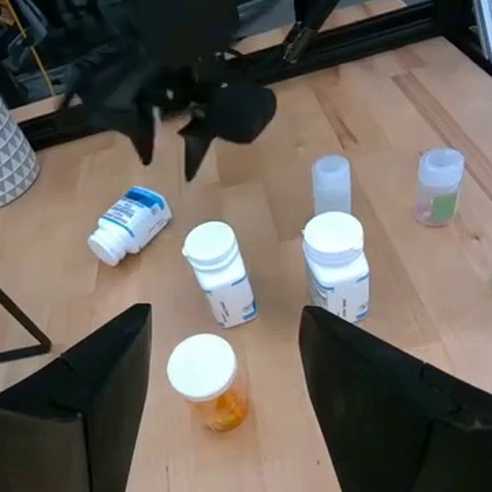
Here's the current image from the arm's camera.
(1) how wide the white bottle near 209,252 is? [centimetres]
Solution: 3.6cm
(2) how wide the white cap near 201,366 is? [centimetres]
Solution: 4.5cm
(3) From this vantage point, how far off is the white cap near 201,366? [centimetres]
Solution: 28.6cm
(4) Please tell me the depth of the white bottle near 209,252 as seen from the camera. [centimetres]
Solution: 32.7cm
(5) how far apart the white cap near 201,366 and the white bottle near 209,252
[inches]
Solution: 3.3in
